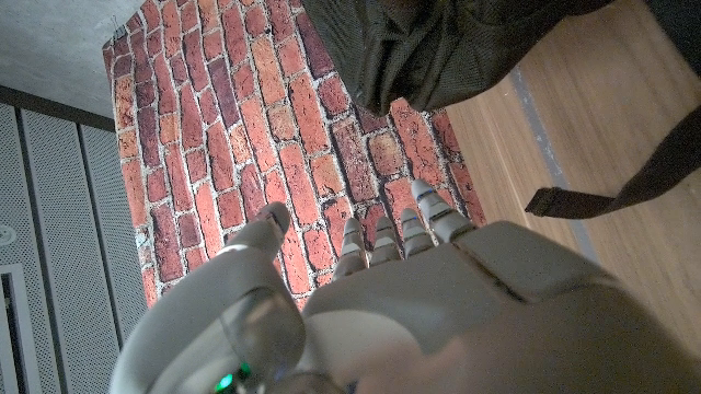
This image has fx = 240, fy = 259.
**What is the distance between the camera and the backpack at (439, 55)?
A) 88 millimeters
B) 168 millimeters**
B) 168 millimeters

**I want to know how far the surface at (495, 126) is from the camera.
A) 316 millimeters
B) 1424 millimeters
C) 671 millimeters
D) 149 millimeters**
A) 316 millimeters

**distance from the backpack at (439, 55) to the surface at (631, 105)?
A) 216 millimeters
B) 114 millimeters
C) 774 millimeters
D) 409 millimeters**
B) 114 millimeters

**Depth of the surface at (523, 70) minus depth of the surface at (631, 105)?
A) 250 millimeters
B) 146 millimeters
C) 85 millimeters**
C) 85 millimeters

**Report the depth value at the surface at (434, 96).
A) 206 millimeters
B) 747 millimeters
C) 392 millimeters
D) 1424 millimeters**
A) 206 millimeters

